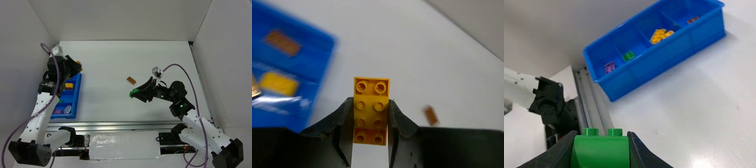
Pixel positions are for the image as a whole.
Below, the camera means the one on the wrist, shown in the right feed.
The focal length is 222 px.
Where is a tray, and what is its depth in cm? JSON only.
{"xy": [661, 59], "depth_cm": 53.5}
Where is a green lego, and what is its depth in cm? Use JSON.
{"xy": [600, 153], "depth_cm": 11.9}
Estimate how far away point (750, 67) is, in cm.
45.3
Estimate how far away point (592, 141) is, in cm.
12.3
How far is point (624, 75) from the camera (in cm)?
53.9
